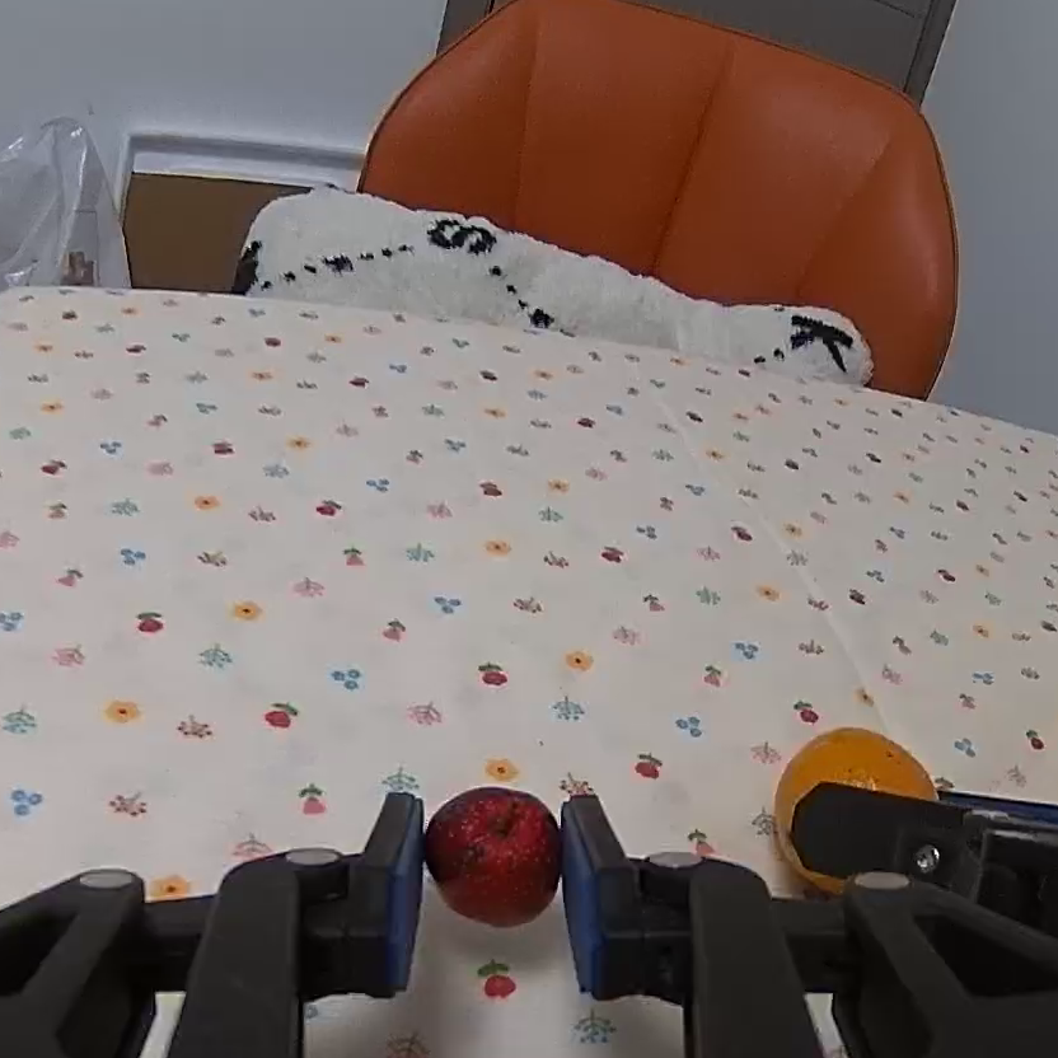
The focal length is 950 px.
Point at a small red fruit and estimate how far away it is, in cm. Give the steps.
Location: (492, 853)
Endpoints: (493, 786), (493, 926)
Apparent size = 926 - 786 = 140 px
Physical size ~ 2.3 cm
Depth = focal length * physical size / apparent size = 950 * 2.3 / 140 = 15.6 cm
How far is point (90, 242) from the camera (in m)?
1.277
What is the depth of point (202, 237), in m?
1.410
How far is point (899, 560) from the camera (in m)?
0.334
